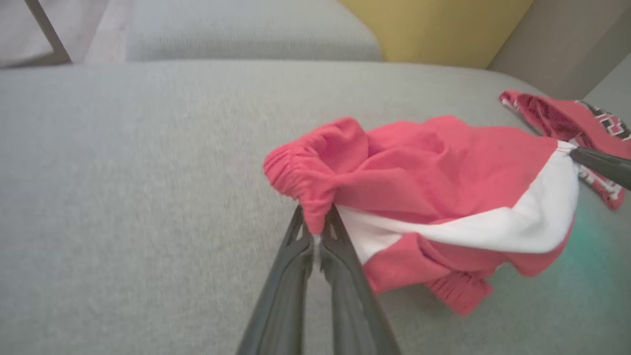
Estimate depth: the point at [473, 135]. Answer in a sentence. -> The camera is separated from the point at [473, 135] by 17.6cm.
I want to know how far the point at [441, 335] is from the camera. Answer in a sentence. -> From where the picture was taken, the point at [441, 335] is about 15.2cm away.
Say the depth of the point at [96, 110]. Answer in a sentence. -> The point at [96, 110] is at a depth of 21.0cm.
